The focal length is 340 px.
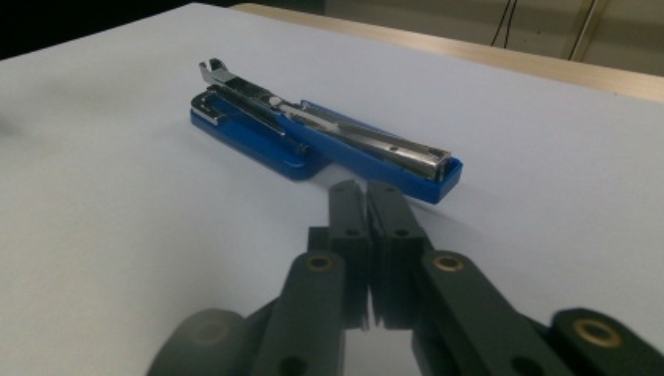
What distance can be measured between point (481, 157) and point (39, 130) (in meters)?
0.347

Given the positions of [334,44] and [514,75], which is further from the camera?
[334,44]

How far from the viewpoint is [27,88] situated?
35.1 cm

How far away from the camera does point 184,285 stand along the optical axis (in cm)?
16.1

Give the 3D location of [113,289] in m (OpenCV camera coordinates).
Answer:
(-0.105, 0.049, 0.163)

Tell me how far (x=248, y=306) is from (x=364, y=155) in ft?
0.295

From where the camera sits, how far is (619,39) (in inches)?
42.66

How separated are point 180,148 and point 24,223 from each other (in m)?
0.100

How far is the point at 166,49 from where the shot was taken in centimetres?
40.8

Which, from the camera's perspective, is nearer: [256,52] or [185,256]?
[185,256]

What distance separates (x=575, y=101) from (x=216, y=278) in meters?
0.281

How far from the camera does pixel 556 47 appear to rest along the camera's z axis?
1.188 meters

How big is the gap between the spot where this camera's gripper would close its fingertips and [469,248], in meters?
0.082

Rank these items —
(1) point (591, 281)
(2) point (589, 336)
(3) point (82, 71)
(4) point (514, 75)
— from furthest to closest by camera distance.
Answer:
(3) point (82, 71) → (4) point (514, 75) → (1) point (591, 281) → (2) point (589, 336)

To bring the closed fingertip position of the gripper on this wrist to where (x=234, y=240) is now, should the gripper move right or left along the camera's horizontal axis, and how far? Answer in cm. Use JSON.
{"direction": "left", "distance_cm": 6.0}

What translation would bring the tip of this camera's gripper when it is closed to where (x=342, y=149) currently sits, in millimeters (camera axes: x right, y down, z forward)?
(-3, -27, 71)

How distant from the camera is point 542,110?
250mm

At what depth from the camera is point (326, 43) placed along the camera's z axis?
38.3 cm

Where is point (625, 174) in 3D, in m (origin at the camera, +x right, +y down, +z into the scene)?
(0.169, -0.007, 0.194)

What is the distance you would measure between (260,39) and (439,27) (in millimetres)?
1174

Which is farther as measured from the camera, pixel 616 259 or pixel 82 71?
pixel 82 71

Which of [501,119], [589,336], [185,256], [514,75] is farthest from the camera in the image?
[514,75]

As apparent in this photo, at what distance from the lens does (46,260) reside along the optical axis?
17.9 centimetres

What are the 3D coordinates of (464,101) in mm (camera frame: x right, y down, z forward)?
(105, -68, 268)

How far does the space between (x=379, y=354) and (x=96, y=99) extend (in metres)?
0.341

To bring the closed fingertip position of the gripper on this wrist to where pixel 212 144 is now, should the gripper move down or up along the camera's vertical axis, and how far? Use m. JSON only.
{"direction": "up", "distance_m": 0.037}

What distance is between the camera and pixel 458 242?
16.8 cm
